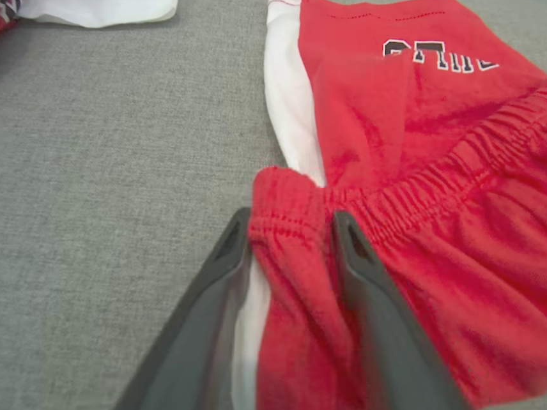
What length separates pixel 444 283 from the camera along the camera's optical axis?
0.327 ft

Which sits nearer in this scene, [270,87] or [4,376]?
[4,376]

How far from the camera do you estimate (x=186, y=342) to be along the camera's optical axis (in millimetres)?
64

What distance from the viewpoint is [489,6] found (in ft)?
0.741

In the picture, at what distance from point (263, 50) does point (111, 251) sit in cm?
12.7

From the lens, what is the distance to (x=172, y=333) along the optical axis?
6.5 centimetres

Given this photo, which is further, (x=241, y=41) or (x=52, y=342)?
(x=241, y=41)

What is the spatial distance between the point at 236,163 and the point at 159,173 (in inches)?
1.23

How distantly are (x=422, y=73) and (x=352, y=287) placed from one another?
0.361 feet

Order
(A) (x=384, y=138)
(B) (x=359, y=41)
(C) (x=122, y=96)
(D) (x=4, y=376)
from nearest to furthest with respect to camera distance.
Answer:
(D) (x=4, y=376), (A) (x=384, y=138), (C) (x=122, y=96), (B) (x=359, y=41)

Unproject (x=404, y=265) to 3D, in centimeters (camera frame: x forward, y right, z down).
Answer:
(10.3, 4.4, 2.0)

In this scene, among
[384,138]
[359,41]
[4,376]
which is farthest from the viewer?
[359,41]

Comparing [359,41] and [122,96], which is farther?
[359,41]

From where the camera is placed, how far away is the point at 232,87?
153 mm

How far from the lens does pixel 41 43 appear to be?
0.164m

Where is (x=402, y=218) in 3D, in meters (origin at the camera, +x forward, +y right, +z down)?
(0.110, 0.046, 0.005)

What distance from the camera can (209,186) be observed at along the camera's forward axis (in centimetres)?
12.5

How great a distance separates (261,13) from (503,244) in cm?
17.9

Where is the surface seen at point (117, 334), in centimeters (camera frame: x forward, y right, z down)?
(10.0, -5.0, 4.1)

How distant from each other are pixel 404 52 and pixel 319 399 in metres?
0.144

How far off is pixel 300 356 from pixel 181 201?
0.229 ft

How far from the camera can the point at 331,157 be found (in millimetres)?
124

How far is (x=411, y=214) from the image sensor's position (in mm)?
110
